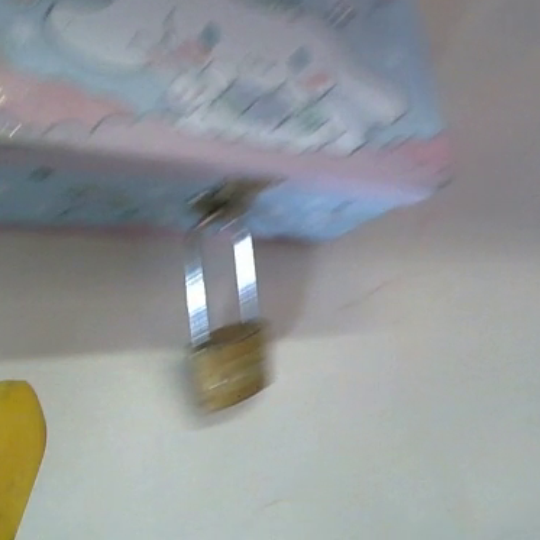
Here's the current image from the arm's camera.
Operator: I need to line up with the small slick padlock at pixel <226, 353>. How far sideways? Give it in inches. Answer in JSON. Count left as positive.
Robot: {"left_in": 1.4}
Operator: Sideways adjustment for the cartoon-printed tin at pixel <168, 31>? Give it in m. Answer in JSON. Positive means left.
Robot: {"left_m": 0.048}
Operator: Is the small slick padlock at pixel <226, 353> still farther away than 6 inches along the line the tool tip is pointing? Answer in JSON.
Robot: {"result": false}
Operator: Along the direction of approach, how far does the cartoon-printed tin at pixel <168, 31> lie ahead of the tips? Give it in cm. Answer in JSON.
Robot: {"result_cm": 11.0}
